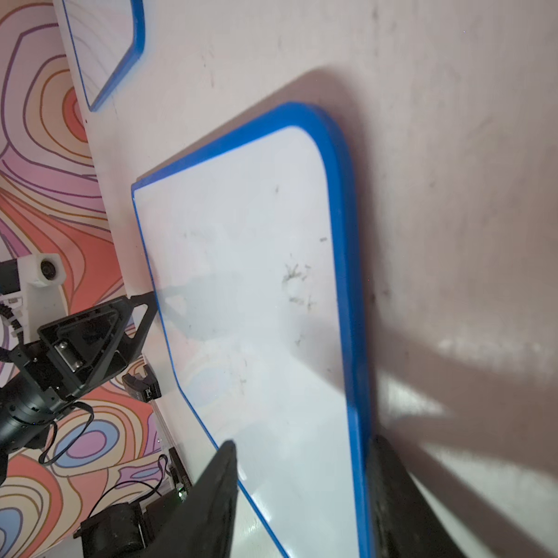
1. How would you describe where the blue-rimmed board located at (246,214) is, relative to the fingers, on all three gripper axes (mm)? Return JSON. Positive means right and up and forward.
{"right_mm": -24, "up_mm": 54, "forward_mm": 57}
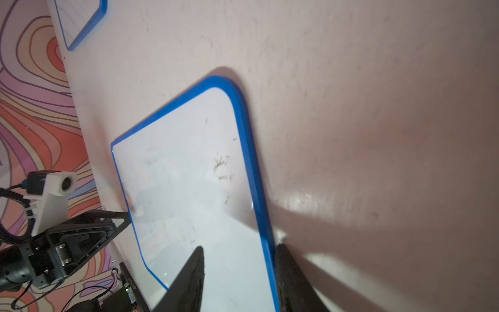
2. How would you describe where the blue-rimmed board located at (186,161) is, relative to the fingers, on all three gripper axes (mm)? Return JSON. Use signs: + is right and up and forward.
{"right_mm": -46, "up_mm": 20, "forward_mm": 63}
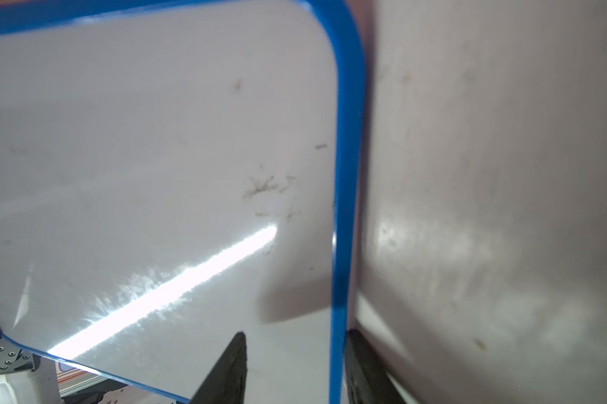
3. How would you describe where the blue-rimmed board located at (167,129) is, relative to the fingers, on all three gripper axes (mm)? Return JSON. Positive means right and up and forward.
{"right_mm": -42, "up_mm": 76, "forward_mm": 14}
